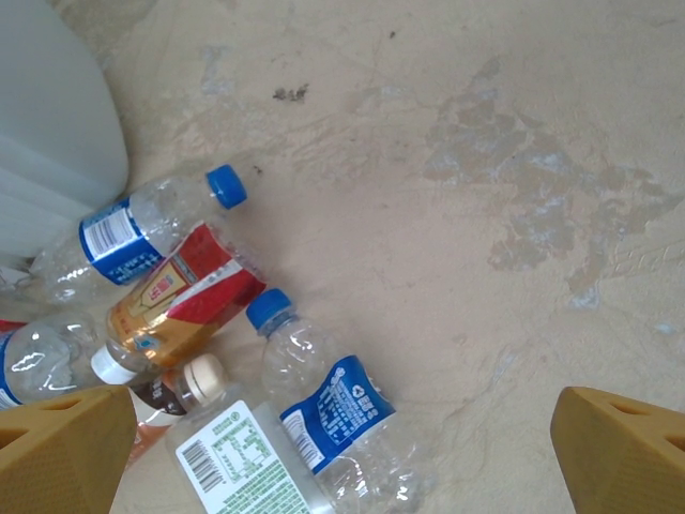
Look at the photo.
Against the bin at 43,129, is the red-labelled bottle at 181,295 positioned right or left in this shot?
Right
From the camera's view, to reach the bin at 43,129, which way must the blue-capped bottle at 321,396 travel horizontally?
Left
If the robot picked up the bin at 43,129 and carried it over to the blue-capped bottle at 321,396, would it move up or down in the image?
Down
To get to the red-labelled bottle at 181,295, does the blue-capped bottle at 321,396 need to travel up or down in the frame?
Up
